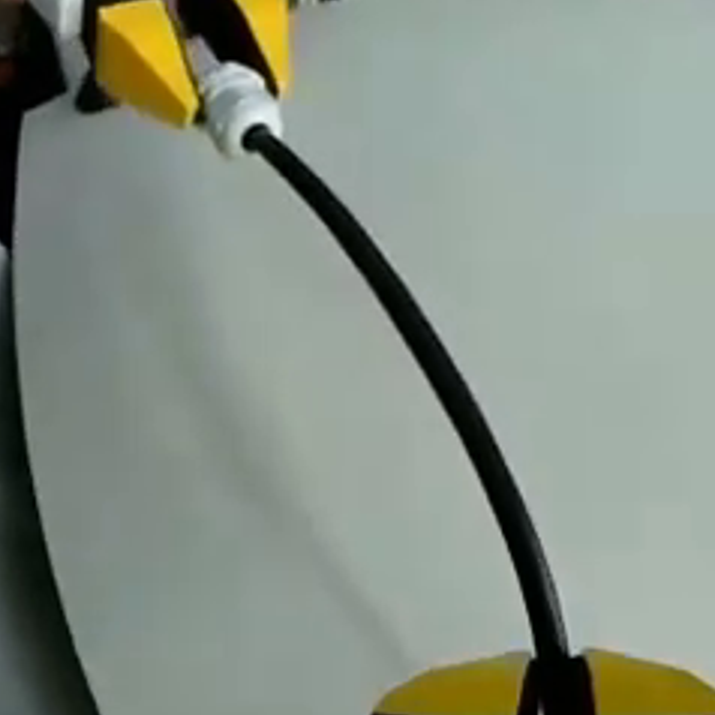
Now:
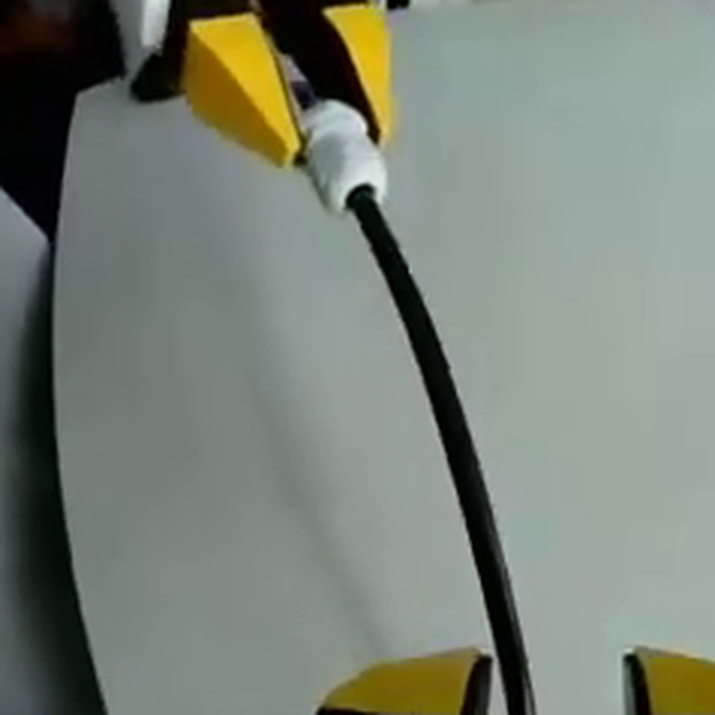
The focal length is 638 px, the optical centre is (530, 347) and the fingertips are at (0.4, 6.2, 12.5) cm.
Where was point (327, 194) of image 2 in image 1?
[223, 141]
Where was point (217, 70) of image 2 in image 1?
[124, 48]
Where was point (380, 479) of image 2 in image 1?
[337, 446]
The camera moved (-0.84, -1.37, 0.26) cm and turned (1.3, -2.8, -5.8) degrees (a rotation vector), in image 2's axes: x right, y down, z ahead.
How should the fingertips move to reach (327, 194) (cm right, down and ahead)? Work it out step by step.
Same point in image 1: (223, 141)
Lens distortion: too large to triangulate
Depth by eye ≈ 14.6 cm
Right of the camera ≈ -4.9 cm
Down from the camera ≈ -3.7 cm
From the fingertips = (right, down, depth) - fingertips = (-4.9, -3.7, 14.6) - (0.4, 6.2, 12.5) = (-5.3, -9.9, 2.1) cm
Between the fingers? no
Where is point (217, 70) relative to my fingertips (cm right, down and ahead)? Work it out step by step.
Same point in image 1: (124, 48)
Lens distortion: too large to triangulate
Depth by eye ≈ 14.0 cm
Right of the camera ≈ -8.1 cm
Down from the camera ≈ -7.2 cm
From the fingertips = (right, down, depth) - fingertips = (-8.1, -7.2, 14.0) - (0.4, 6.2, 12.5) = (-8.5, -13.4, 1.5) cm
Between the fingers? no
